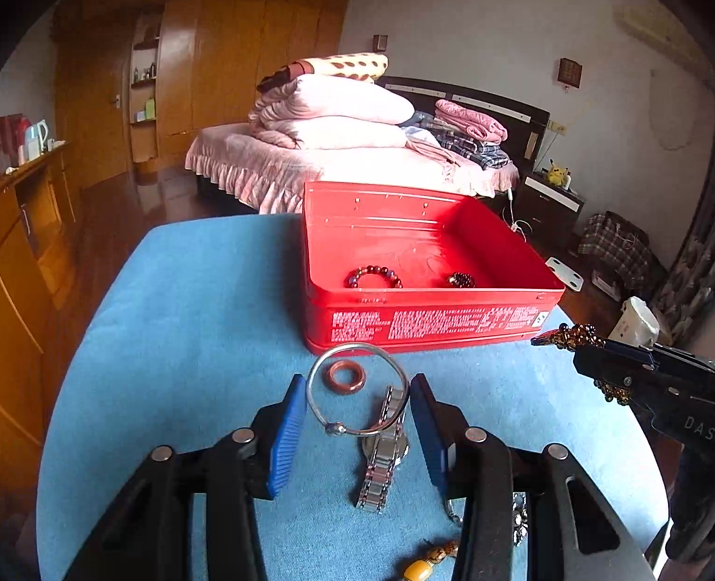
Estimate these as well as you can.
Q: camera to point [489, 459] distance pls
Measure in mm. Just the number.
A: 60
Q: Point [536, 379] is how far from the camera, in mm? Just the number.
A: 224
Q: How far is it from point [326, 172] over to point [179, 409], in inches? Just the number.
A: 33.1
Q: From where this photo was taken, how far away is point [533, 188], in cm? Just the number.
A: 173.6
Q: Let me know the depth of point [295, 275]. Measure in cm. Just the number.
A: 30.0
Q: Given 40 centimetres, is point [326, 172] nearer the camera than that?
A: No
